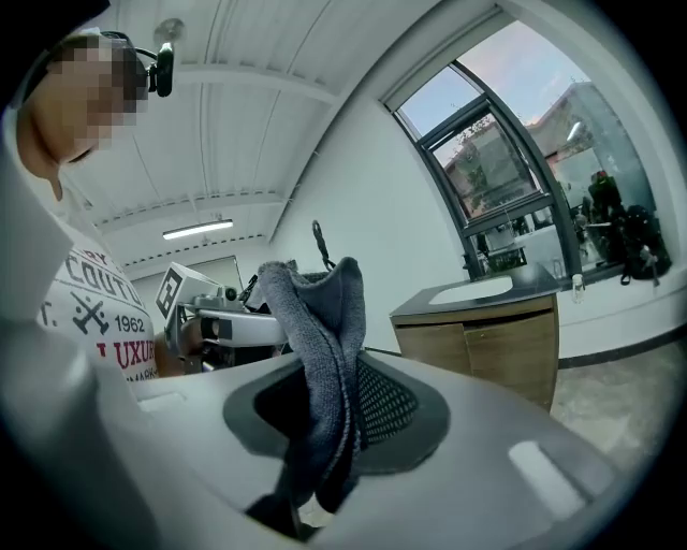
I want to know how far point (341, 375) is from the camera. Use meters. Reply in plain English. The depth of point (341, 375) is 0.084 m.
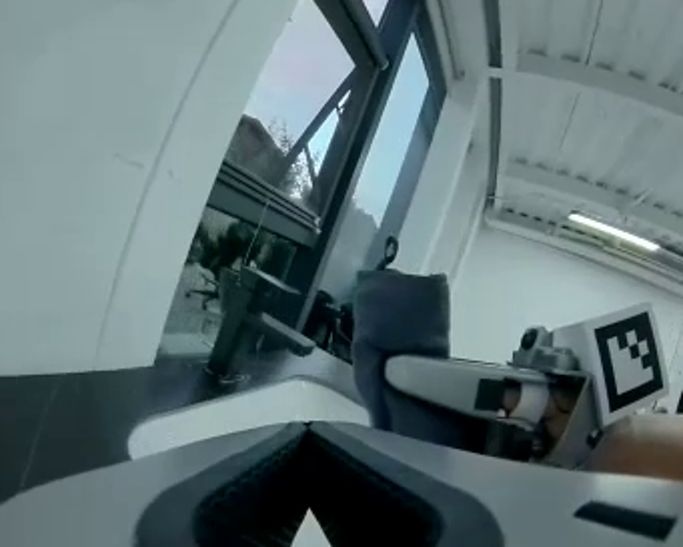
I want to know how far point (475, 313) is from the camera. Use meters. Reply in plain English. The depth of point (475, 313) is 4.404 m.
